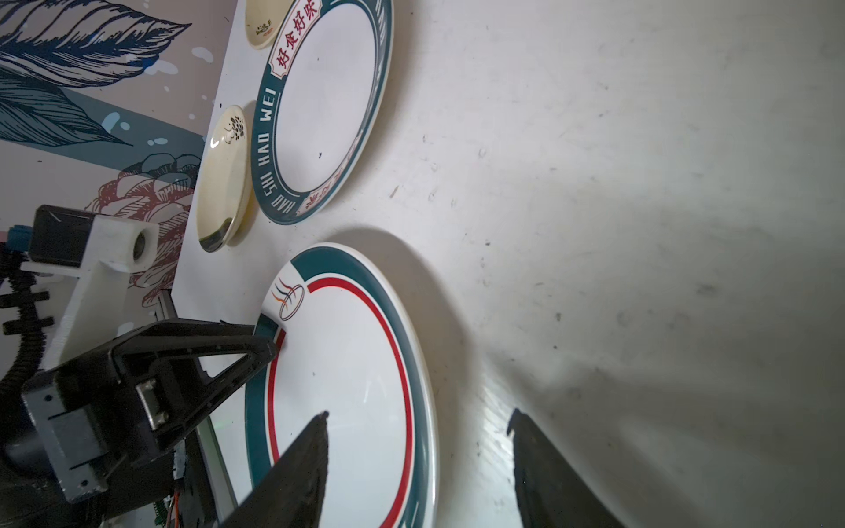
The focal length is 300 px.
**What's the lateral misalignment of the cream plate @ (224, 185) relative to the jaws, in centimetres?**
Left 23.7 cm

**What distance along the pointing axis separates the jaws from the cream plate @ (224, 185), in centimetres?**
29.1 cm

**What vertical correction in the tool frame aligns the tool tip with the cream plate @ (224, 185), in centimetres?**
Up 0.4 cm

